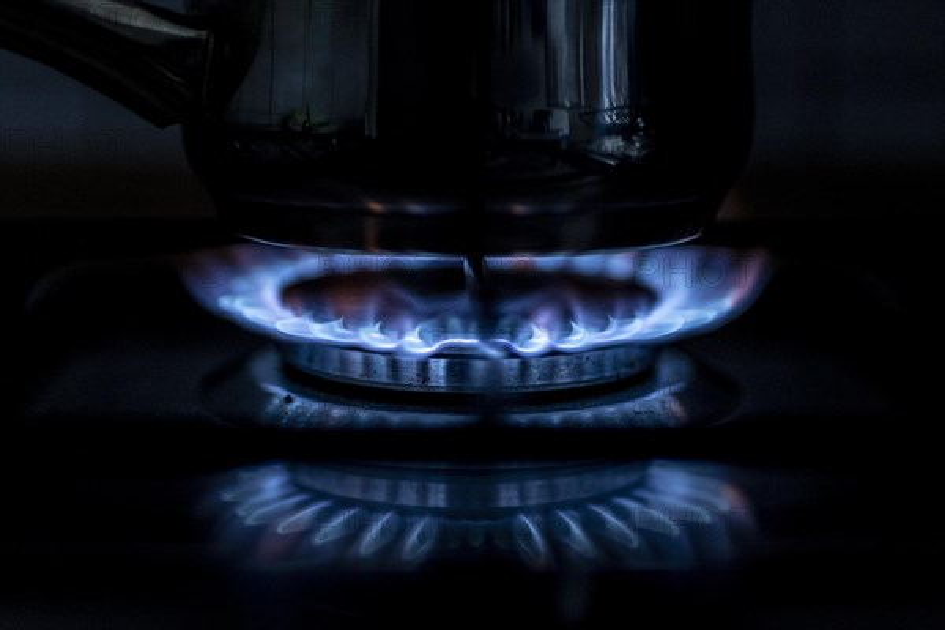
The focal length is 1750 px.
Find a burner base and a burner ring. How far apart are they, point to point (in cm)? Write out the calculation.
Burner base: at (426, 410), depth ≈ 40.3 cm
Burner ring: at (468, 369), depth ≈ 40.9 cm
Offset in the image plane ≈ 1.3 cm
Depth offset = 40.9 - 40.3 = 0.6 cm
Total distance = sqrt(offset in the image plane^2 + depth offset^2) = sqrt(1.3^2 + 0.6^2) = 1.4 cm
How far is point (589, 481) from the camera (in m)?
0.365
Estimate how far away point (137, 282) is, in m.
0.546
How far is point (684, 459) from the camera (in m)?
0.374
